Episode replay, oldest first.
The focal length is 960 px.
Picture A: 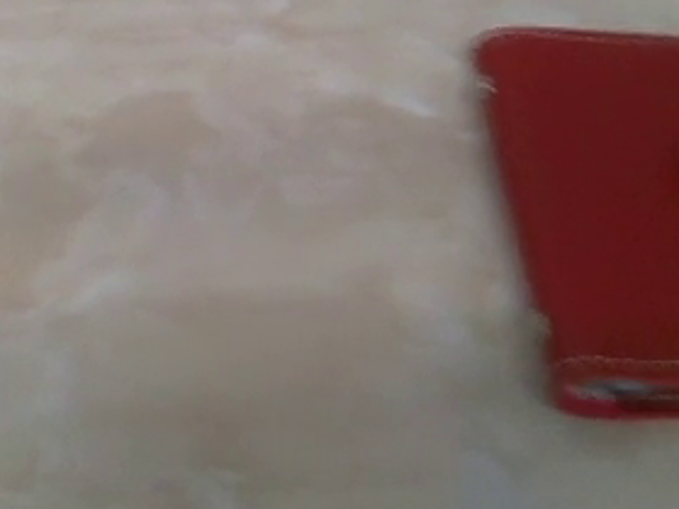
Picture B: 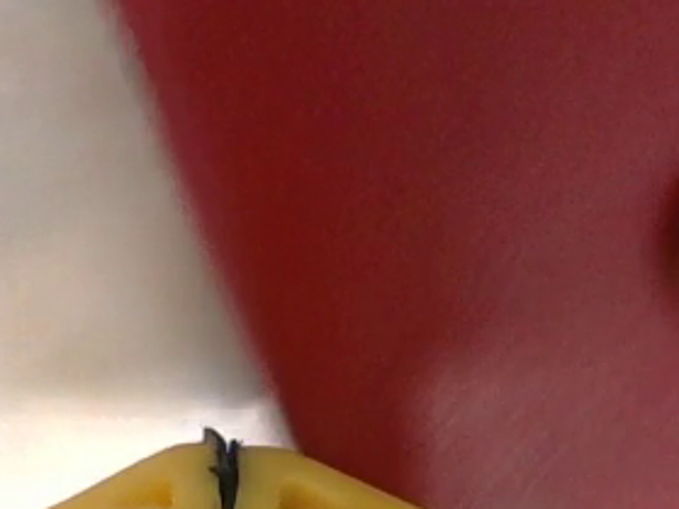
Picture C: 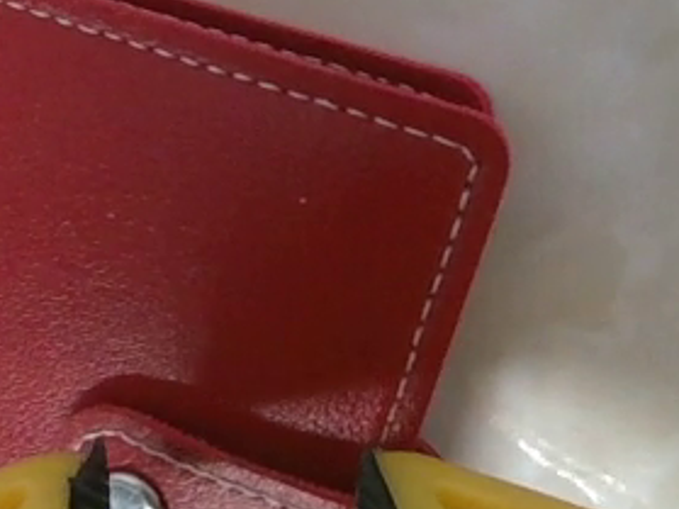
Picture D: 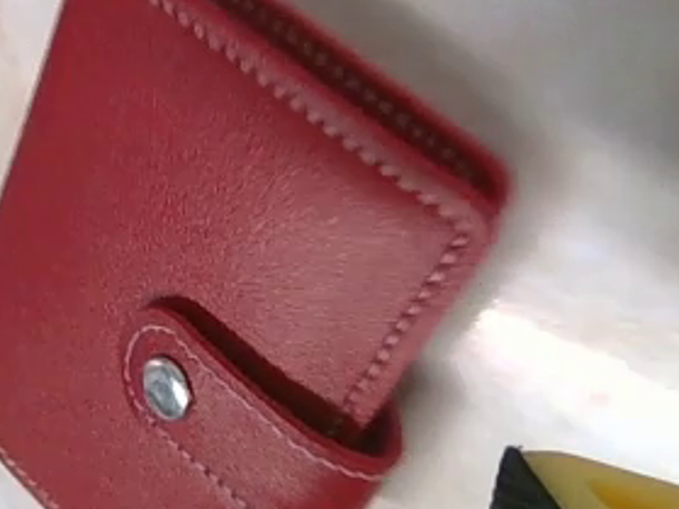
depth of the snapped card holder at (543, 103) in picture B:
8.9 cm.
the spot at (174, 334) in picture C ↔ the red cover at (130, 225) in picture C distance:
1.2 cm.
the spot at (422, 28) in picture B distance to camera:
8.5 cm.
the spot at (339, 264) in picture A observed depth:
22.9 cm.
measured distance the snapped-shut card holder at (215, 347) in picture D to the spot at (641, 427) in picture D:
5.8 cm.
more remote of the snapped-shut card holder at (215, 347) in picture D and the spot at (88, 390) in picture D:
The spot at (88, 390) in picture D.
